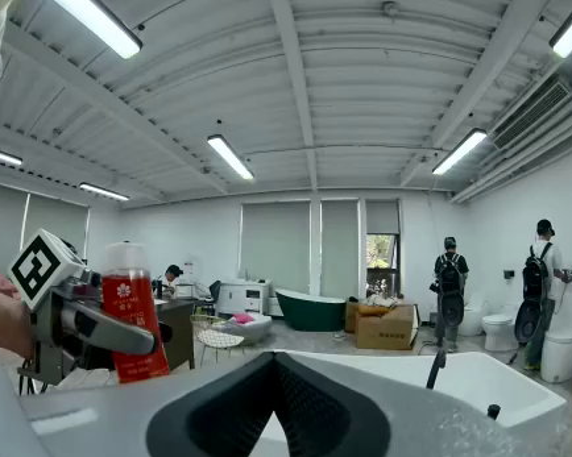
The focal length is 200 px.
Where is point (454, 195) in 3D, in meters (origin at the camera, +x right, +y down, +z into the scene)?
(3.324, -0.756, 3.393)

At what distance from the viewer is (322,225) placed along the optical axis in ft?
13.024

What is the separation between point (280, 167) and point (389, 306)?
2.781 metres

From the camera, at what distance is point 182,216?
14.688ft

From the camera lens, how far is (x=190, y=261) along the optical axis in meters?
4.213

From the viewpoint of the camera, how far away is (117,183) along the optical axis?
3358 mm

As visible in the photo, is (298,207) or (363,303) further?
(298,207)

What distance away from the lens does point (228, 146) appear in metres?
2.303

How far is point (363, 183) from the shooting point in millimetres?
3651

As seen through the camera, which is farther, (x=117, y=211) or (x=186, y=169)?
(x=117, y=211)

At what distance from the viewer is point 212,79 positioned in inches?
65.82

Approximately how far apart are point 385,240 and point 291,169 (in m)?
2.290

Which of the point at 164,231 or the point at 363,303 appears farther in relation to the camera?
the point at 164,231

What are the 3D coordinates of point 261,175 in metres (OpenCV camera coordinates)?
(-0.461, -1.020, 3.835)

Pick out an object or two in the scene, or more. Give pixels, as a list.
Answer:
- bathtub (472, 382)
- bottle (128, 316)

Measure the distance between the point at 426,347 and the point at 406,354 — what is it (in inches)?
18.14

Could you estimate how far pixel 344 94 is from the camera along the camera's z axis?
1.892 m

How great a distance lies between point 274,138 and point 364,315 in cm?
266.8
